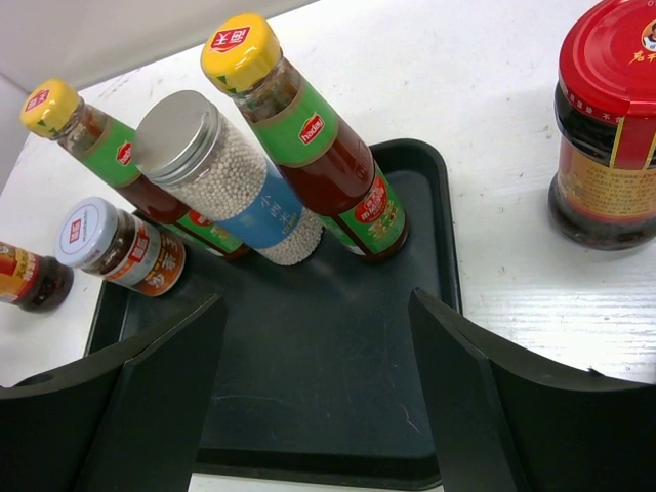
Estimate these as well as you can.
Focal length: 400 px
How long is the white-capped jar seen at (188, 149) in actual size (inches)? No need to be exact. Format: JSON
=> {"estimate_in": 6}
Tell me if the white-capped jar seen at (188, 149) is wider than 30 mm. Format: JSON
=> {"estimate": true}
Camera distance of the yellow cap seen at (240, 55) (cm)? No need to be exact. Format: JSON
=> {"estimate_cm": 16}
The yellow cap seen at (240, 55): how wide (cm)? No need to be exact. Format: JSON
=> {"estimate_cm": 3}
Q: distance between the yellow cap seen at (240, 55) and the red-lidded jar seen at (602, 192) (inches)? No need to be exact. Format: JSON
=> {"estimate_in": 7}
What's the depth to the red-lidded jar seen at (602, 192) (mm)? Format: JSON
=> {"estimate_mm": 193}
